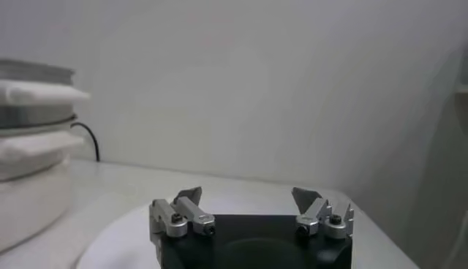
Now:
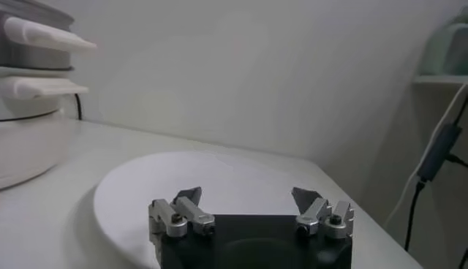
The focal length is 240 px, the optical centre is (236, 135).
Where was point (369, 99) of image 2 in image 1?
[401, 117]
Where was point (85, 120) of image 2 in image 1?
[103, 161]
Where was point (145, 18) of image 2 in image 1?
[153, 58]
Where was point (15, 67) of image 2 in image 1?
[4, 129]
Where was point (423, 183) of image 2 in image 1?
out of view
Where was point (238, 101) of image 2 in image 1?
[251, 131]
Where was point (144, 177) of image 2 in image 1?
[142, 230]
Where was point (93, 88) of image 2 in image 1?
[108, 129]
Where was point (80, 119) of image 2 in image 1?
[98, 161]
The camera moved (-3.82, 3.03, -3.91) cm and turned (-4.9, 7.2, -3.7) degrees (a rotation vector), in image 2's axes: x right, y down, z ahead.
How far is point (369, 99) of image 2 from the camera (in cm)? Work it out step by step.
In image 1: (401, 117)
Lens distortion: small
With the camera's turn undone = (401, 117) rotated by (4.9, -7.2, 3.7) degrees = (362, 107)
Shift in y = 107 - 99 = 8 px, too small to triangulate
Depth ≈ 65.9 cm
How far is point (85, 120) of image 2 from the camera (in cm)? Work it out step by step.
In image 1: (103, 161)
Lens distortion: small
With the camera's turn undone = (103, 161) rotated by (4.9, -7.2, 3.7) degrees = (60, 131)
Shift in x = 60 - 85 = -25 px
Pixels from centre = 60 - 236 = -176 px
Depth = (focal length × move right - pixels from centre × move ahead) / shift = (240 × (-3.82) - (-176) × (-3.91)) / (-25) = (-916.8 - 688.16) / (-25) = -1604.96 / (-25) = 64.2 cm
